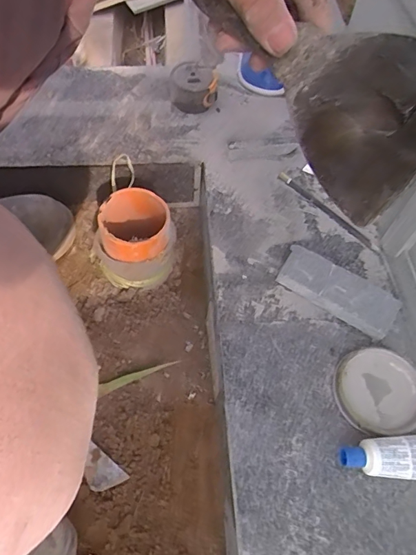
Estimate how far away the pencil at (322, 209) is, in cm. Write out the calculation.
Edges: (279, 174), (379, 252)
Real size across the view ≈ 16.0 cm
Size in pixels = √((379 − 279)² + (252 − 174)²) = 127 px
Focal length ≈ 440 px
Depth = focal length × real size ÷ size in pixels = 440 × 16.0 ÷ 127 = 55.4 cm
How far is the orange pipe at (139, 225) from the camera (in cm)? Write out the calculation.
Edges: (134, 187), (134, 288)
Real size across the view ≈ 12.7 cm
Size in pixels = 288 − 187 = 101 px
Depth = focal length × real size ÷ size in pixels = 440 × 12.7 ÷ 101 = 55.3 cm
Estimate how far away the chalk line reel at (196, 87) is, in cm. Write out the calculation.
Edges: (193, 61), (193, 114)
Real size across the view ≈ 7.6 cm
Size in pixels = 114 − 61 = 53 px
Depth = focal length × real size ÷ size in pixels = 440 × 7.6 ÷ 53 = 63.1 cm
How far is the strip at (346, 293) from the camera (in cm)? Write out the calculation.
Edges: (285, 260), (394, 323)
Real size across the view ≈ 13.8 cm
Size in pixels = √((394 − 285)² + (323 − 260)²) = 126 px
Depth = focal length × real size ÷ size in pixels = 440 × 13.8 ÷ 126 = 48.2 cm
